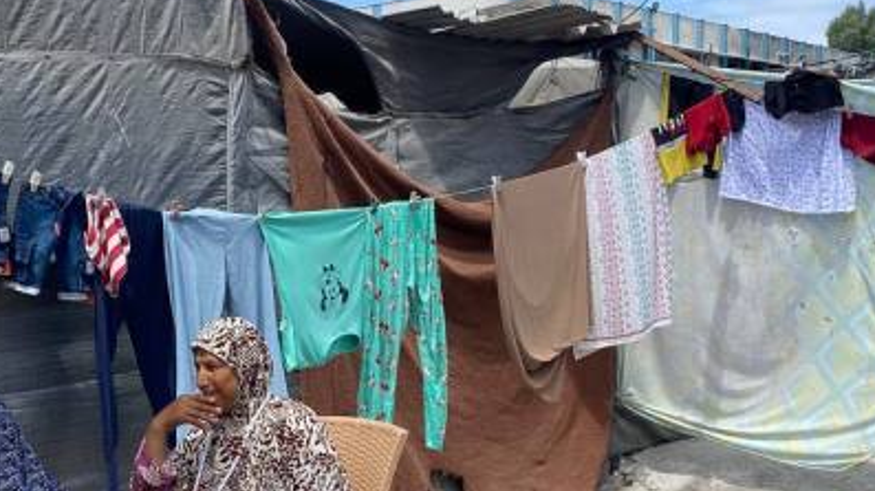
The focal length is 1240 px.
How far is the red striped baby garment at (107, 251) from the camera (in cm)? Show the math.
Endpoints: (107, 196), (107, 292)
True size ≈ 35.8 cm
Size in pixels = 292 - 196 = 96 px
Depth = focal length × true size / size in pixels = 1240 × 35.8 / 96 = 462.4 cm
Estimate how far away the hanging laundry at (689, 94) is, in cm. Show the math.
Endpoints: (666, 93), (713, 93)
True size ≈ 27.0 cm
Size in pixels = 713 - 666 = 47 px
Depth = focal length × true size / size in pixels = 1240 × 27.0 / 47 = 712.3 cm
